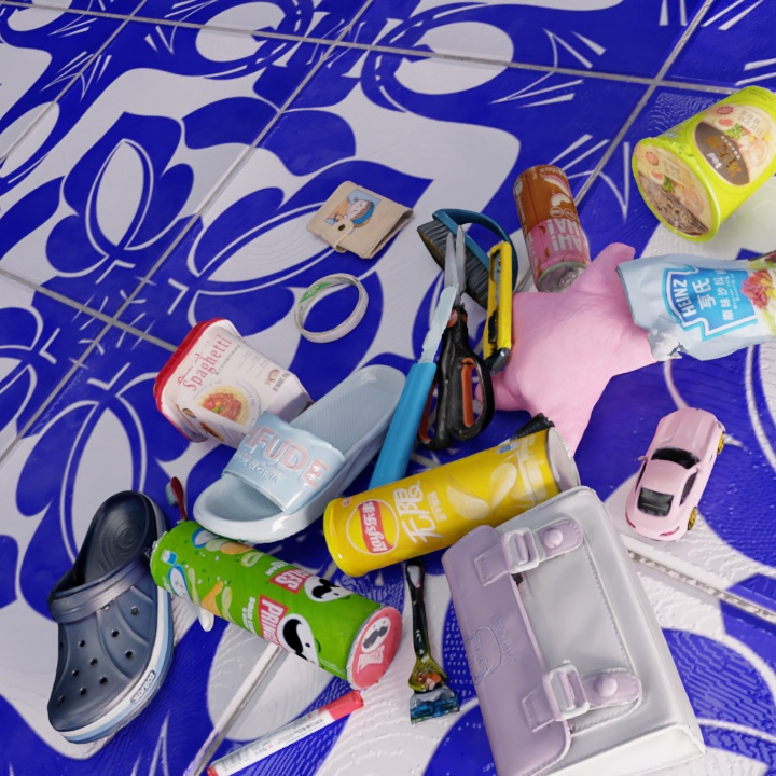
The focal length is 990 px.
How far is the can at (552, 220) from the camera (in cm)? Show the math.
Edge pixels: (538, 165), (566, 288)
Actual size parallel to the image plane ~ 12.5 cm
Size in the image = sqrt((566 - 538)**2 + (288 - 165)**2) = 126 px
Distance = focal length * actual size / size in the image = 990 * 12.5 / 126 = 98.2 cm
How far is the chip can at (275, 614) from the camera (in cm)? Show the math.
Edge pixels: (151, 551), (393, 656)
Actual size parallel to the image plane ~ 23.0 cm
Size in the image = sqrt((393 - 151)**2 + (656 - 551)**2) = 264 px
Distance = focal length * actual size / size in the image = 990 * 23.0 / 264 = 86.2 cm
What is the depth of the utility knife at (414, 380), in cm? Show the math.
Edge pixels: (452, 284), (384, 484)
Actual size parallel to the image plane ~ 19.8 cm
Size in the image = sqrt((452 - 384)**2 + (484 - 284)**2) = 211 px
Distance = focal length * actual size / size in the image = 990 * 19.8 / 211 = 92.9 cm
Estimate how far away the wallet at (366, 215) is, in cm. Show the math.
Edge pixels: (328, 198), (388, 241)
Actual size parallel to the image plane ~ 8.5 cm
Size in the image = sqrt((388 - 328)**2 + (241 - 198)**2) = 74 px
Distance = focal length * actual size / size in the image = 990 * 8.5 / 74 = 113.7 cm
